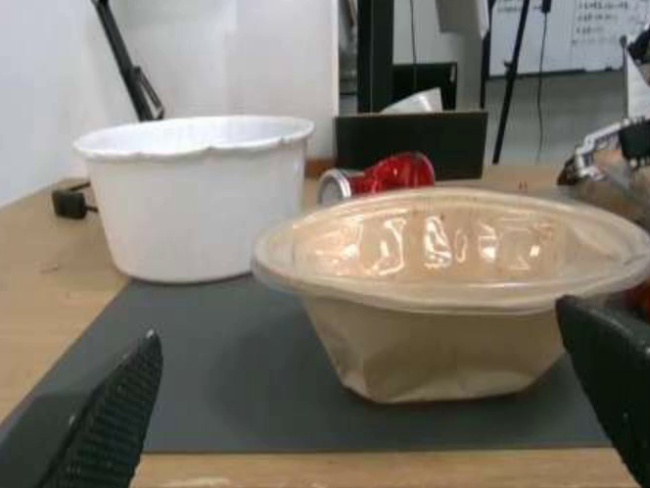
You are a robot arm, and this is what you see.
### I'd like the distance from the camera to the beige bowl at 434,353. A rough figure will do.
23 cm

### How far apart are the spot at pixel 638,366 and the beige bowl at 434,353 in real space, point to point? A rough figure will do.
15 cm

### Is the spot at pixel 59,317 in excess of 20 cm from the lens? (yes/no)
yes

